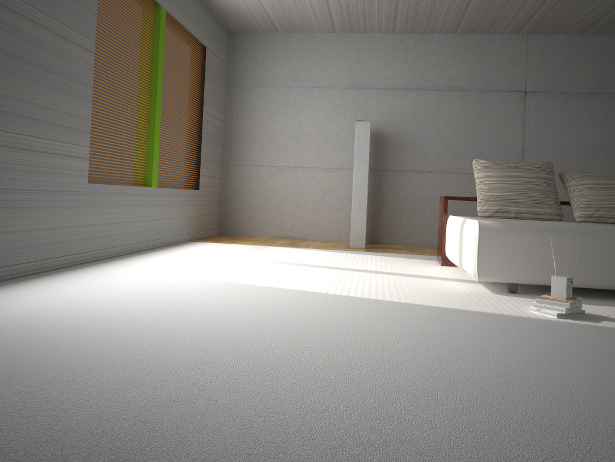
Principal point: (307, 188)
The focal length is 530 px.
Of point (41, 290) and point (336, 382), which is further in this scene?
point (41, 290)

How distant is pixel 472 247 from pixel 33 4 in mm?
3521

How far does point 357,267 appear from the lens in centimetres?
495

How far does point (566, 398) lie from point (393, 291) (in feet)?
6.50

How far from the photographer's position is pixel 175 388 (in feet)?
5.58

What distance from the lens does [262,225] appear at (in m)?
8.12

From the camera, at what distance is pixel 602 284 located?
3.75 metres

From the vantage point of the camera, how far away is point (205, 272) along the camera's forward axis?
4.24 metres

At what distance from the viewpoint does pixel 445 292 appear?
12.5ft

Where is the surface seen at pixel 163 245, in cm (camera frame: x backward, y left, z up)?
(-600, 163, -64)

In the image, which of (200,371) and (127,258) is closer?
(200,371)

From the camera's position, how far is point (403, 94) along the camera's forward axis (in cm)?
790

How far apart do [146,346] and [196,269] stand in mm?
2256

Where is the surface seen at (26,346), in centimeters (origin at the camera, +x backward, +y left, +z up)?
(-207, 109, -62)

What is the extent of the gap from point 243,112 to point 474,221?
4.94 metres

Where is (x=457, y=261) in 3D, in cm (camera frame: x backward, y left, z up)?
(-463, -131, -64)

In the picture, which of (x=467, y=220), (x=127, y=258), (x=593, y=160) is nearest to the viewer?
(x=467, y=220)

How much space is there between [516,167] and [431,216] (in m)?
2.62

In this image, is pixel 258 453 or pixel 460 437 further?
pixel 460 437

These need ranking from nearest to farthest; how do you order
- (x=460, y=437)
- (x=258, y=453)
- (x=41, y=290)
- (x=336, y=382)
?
(x=258, y=453) → (x=460, y=437) → (x=336, y=382) → (x=41, y=290)

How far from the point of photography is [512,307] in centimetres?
335

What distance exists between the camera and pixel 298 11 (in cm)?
718

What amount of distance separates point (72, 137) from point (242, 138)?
418 cm
